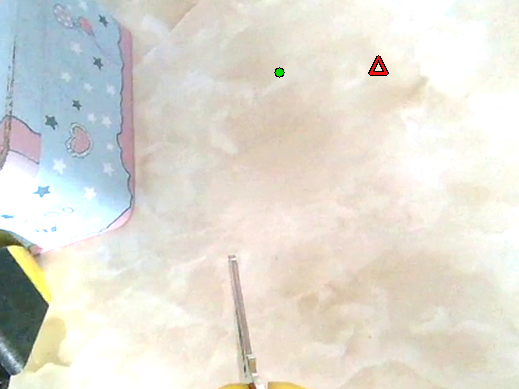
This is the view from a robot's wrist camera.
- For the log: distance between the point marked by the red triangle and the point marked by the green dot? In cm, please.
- 4.6 centimeters
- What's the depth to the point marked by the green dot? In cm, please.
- 22.4 centimeters
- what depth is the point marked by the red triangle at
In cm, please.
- 20.0 centimeters
